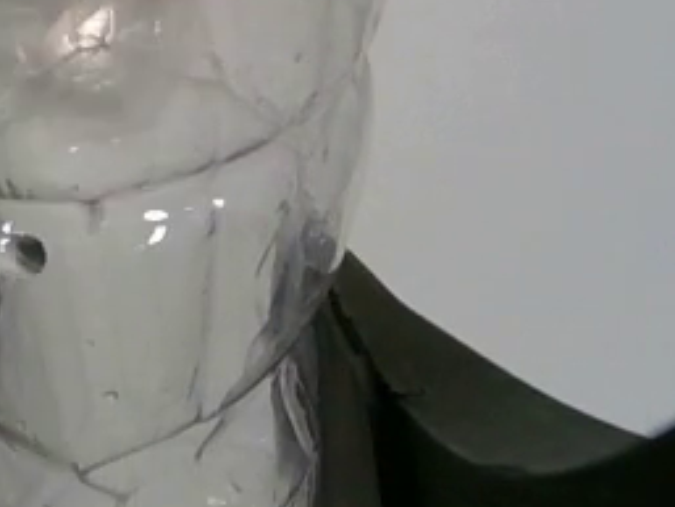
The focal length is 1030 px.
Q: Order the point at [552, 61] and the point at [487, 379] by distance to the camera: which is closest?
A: The point at [487, 379]
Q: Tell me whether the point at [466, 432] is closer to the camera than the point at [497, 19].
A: Yes
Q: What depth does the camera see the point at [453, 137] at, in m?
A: Around 0.396 m
